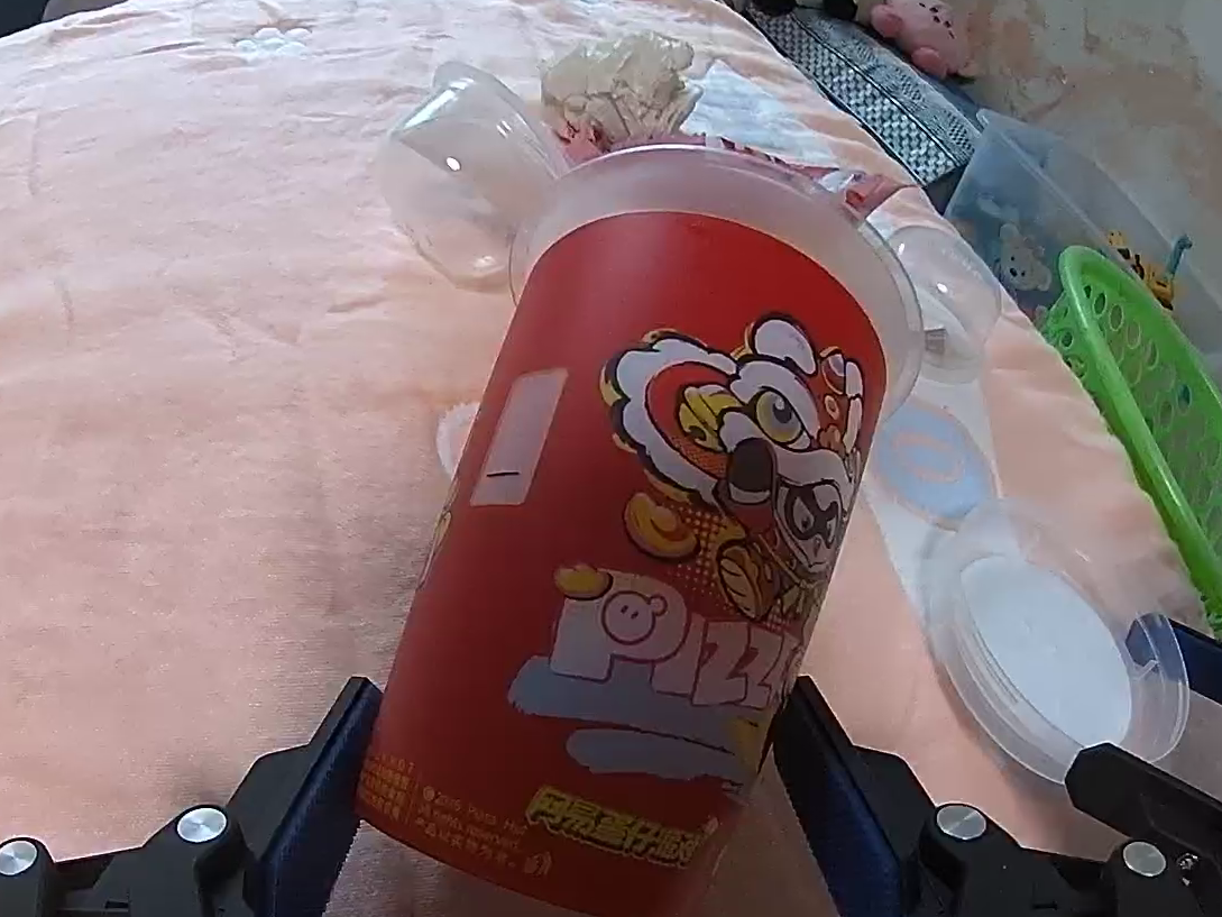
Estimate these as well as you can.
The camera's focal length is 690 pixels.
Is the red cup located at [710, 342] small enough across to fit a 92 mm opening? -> yes
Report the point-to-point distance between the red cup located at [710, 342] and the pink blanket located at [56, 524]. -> It's about 148 mm.
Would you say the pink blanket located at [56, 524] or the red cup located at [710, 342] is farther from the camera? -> My answer is the pink blanket.
